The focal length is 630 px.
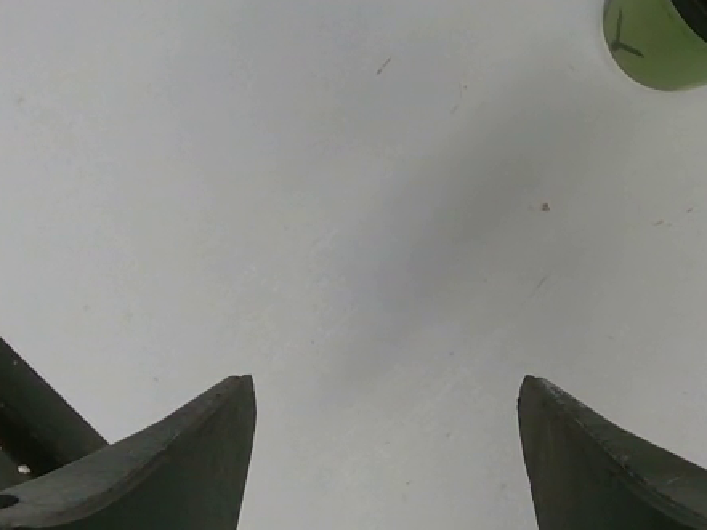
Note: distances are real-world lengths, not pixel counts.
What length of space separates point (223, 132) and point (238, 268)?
6.8 centimetres

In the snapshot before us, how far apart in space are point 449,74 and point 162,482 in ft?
0.861

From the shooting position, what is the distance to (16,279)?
1.093ft

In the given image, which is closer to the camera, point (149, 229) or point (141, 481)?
point (141, 481)

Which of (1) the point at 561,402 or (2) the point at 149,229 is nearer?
(1) the point at 561,402

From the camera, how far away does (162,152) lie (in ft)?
1.062

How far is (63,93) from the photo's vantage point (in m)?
0.326

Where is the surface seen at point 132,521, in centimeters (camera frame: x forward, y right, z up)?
(8.0, -2.9, -3.3)

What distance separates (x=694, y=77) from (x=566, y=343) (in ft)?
0.438

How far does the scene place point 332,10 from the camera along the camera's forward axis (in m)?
0.313

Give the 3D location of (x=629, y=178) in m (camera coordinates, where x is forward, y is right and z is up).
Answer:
(0.305, 0.136, 0.043)

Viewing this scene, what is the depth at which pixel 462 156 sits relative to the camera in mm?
311

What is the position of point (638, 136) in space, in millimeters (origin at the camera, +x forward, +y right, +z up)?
(303, 140, 63)

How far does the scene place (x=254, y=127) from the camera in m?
0.319

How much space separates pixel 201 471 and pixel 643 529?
7.1 centimetres

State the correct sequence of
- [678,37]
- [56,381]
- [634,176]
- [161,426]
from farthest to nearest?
[56,381]
[634,176]
[678,37]
[161,426]

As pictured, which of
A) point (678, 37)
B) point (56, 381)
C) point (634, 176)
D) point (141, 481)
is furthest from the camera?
point (56, 381)

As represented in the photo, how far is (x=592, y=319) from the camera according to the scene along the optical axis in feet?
1.013

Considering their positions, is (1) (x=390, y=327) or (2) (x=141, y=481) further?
(1) (x=390, y=327)

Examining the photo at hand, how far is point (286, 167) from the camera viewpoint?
31.9cm

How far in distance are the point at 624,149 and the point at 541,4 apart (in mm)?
81

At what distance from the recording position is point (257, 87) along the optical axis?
1.043 ft

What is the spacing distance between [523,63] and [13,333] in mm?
294
